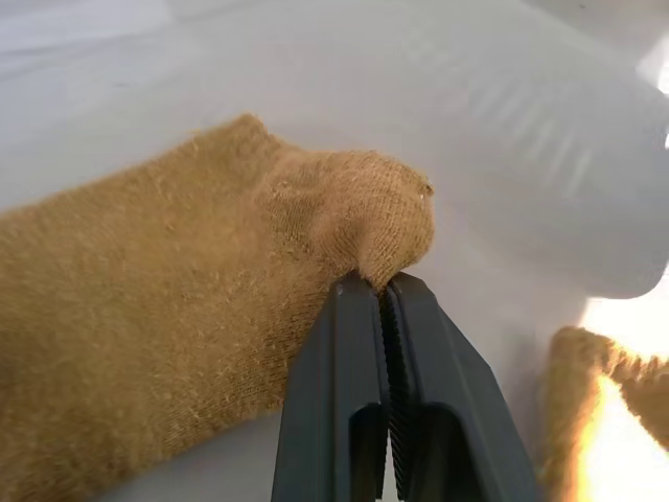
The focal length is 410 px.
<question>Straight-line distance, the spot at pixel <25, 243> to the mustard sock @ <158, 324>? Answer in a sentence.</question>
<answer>The spot at pixel <25, 243> and the mustard sock @ <158, 324> sit about 4.2 cm from each other.</answer>
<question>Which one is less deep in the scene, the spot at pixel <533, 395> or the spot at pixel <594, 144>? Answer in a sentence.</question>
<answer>In the comparison between the spot at pixel <533, 395> and the spot at pixel <594, 144>, the closer to the camera is the spot at pixel <533, 395>.</answer>
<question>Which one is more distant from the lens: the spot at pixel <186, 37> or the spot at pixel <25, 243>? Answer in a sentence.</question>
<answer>Of the spot at pixel <186, 37> and the spot at pixel <25, 243>, the one farther from the camera is the spot at pixel <186, 37>.</answer>
